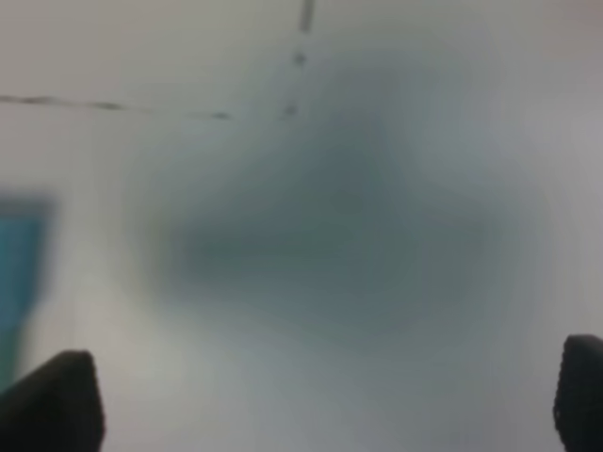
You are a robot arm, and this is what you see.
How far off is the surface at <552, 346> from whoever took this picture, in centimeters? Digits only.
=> 25.6
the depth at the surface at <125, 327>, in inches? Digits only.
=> 9.0
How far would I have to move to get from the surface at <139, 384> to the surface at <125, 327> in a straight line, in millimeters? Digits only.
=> 24
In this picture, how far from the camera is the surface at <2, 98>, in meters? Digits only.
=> 0.221
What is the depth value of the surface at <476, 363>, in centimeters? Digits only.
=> 25.0
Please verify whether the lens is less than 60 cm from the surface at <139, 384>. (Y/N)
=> Y
